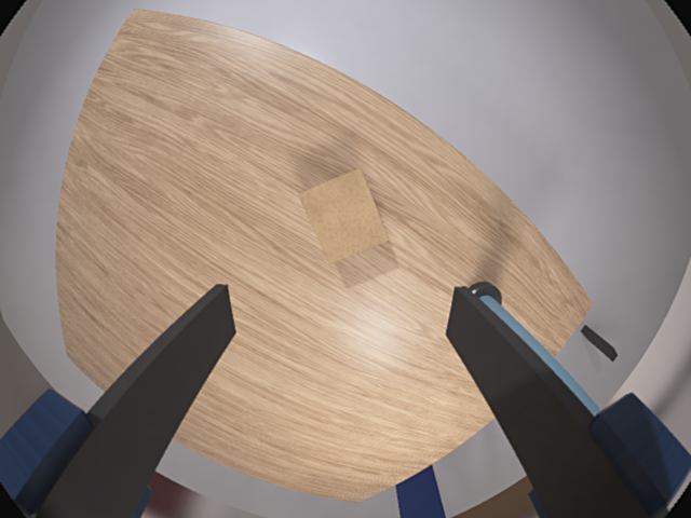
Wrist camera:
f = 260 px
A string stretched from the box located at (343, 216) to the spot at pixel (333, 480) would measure 35.2 in.
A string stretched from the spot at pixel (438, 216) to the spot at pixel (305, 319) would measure 11.3 in.
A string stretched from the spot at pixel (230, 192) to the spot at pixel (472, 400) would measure 27.9 in.
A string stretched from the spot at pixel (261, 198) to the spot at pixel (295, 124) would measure 4.8 in.
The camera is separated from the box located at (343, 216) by 13.3 in.
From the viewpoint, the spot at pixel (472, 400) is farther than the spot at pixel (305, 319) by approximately 3.5 in.
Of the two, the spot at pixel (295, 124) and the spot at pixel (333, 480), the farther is the spot at pixel (333, 480).
